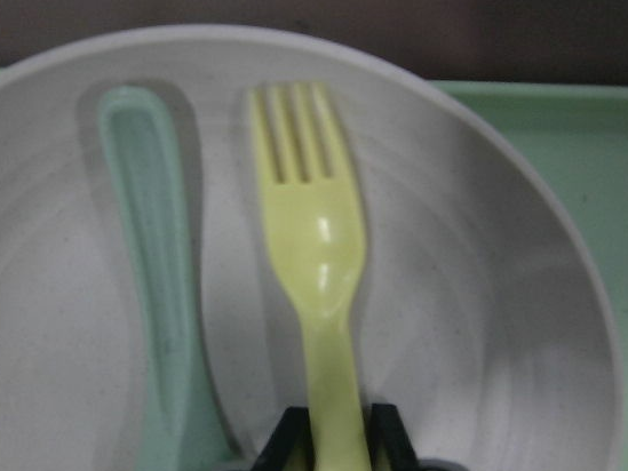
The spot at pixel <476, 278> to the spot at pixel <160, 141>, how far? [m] 0.089 m.
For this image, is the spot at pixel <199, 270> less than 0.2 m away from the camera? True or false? True.
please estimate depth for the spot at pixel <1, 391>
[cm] 13.9 cm.
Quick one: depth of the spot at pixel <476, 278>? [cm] 14.4 cm.
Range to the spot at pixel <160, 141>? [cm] 12.8 cm.
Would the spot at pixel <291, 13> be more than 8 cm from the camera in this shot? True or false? True.
